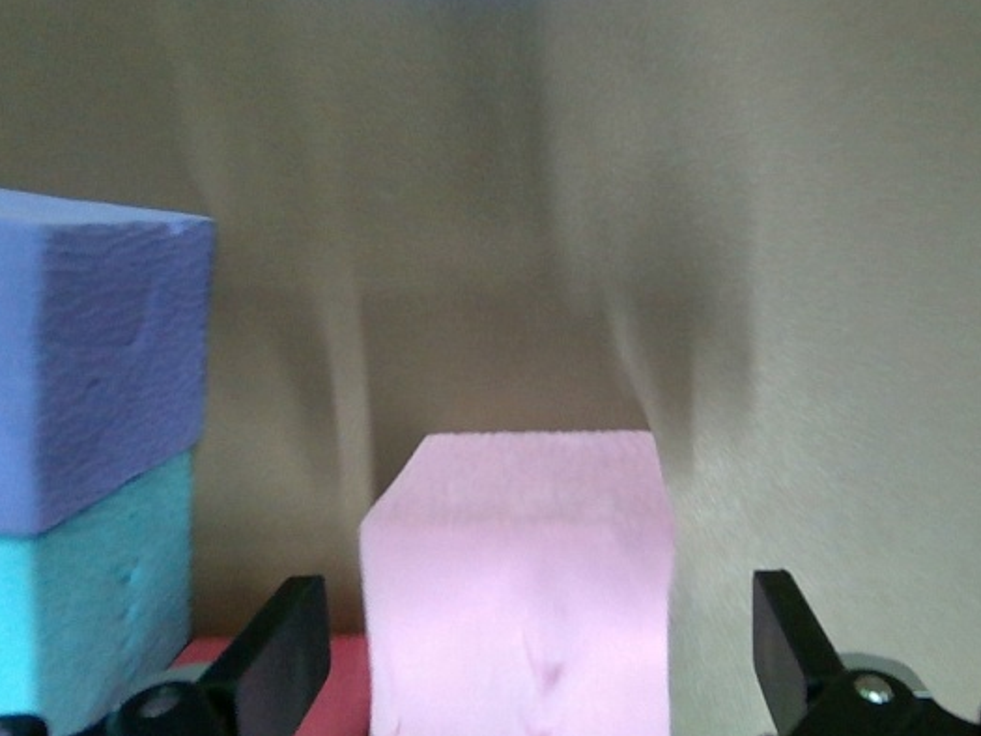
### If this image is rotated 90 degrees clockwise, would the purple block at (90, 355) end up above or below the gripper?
above

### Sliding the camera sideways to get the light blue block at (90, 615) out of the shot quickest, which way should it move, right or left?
right

